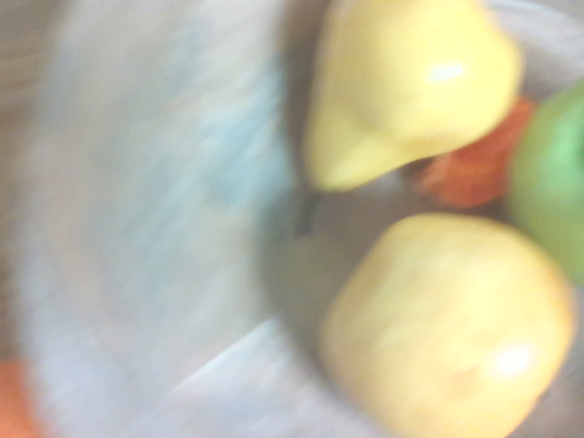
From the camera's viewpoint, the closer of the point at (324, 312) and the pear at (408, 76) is the pear at (408, 76).
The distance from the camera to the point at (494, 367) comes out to 23 cm.
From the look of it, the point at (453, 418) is 24 cm from the camera.
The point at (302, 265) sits 30 cm from the camera.
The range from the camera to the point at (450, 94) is 25 cm.
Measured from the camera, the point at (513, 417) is 24 cm away.
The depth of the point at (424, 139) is 27 cm.
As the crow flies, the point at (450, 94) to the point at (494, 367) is 9 cm.
